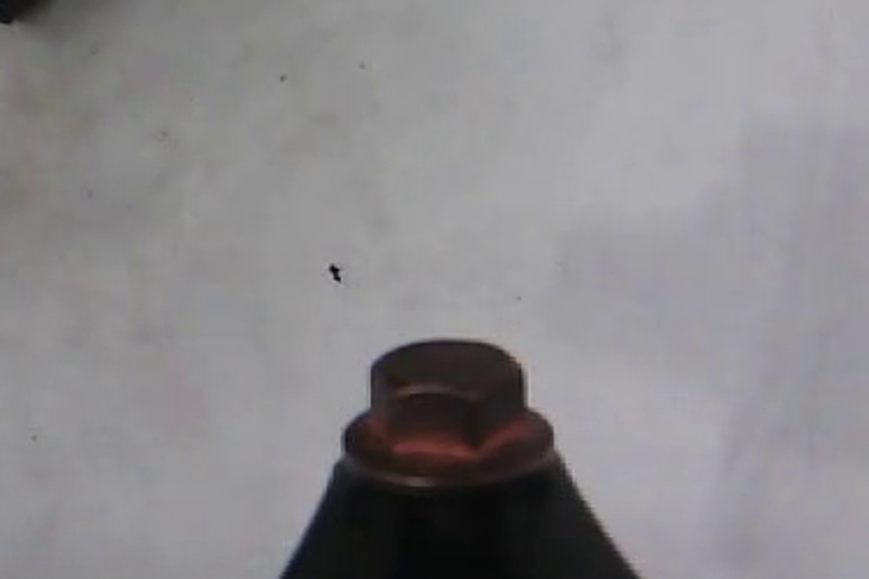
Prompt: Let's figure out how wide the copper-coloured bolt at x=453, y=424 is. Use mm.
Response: 17 mm

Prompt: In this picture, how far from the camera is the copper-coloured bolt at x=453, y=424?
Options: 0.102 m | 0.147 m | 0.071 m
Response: 0.102 m

